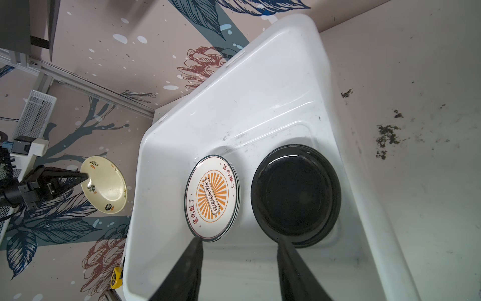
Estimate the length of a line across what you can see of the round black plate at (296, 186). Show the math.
True size ≈ 14.7 cm
Edges: (252, 182), (340, 208)
Size in the image = √((340 - 252)² + (208 - 182)²) = 92 px
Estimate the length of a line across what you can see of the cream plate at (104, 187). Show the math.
True size ≈ 15.4 cm
Edges: (88, 157), (118, 211)
Size in the image = √((118 - 88)² + (211 - 157)²) = 62 px
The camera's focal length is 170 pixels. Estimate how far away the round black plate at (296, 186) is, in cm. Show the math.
Distance from the camera = focal length × true size / size in the image = 170 × 14.7 / 92 = 27.2 cm
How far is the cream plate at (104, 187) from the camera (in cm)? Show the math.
Distance from the camera = focal length × true size / size in the image = 170 × 15.4 / 62 = 42.2 cm
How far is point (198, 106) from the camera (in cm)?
32.0
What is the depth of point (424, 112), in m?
0.22
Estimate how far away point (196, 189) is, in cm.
43.7
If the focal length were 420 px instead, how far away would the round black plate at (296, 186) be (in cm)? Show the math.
Distance from the camera = focal length × true size / size in the image = 420 × 14.7 / 92 = 67.1 cm
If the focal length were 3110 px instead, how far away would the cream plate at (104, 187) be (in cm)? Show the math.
Distance from the camera = focal length × true size / size in the image = 3110 × 15.4 / 62 = 772.5 cm
